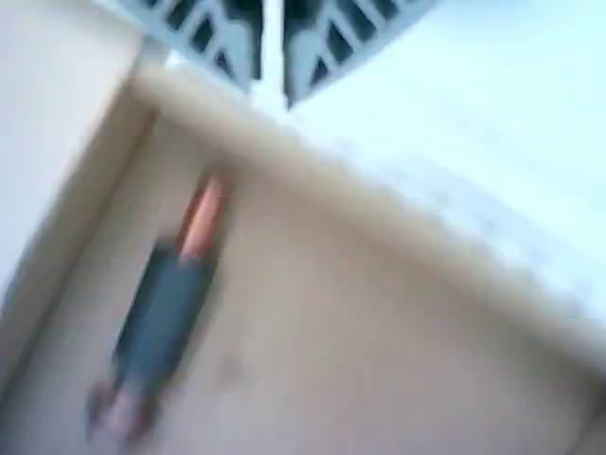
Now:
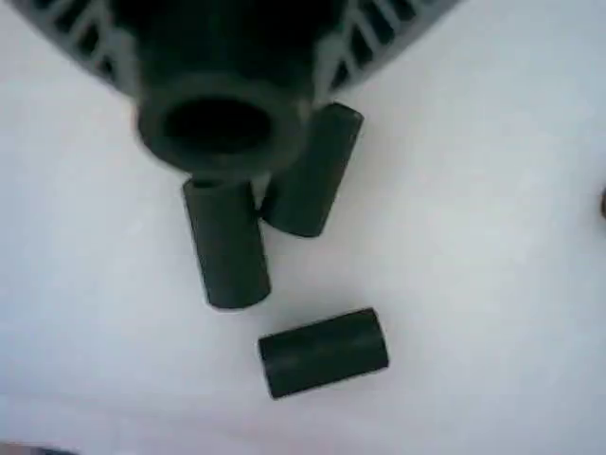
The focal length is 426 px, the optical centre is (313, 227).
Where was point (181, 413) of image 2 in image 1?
out of view
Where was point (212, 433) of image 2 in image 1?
out of view
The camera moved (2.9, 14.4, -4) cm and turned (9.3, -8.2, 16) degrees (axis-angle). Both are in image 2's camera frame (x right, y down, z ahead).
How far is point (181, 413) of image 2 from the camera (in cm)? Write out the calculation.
Match in image 1: out of view, so can't triangulate
Estimated depth ≈ 23.4 cm
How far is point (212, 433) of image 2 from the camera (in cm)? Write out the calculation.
Match in image 1: out of view, so can't triangulate
Estimated depth ≈ 22.8 cm
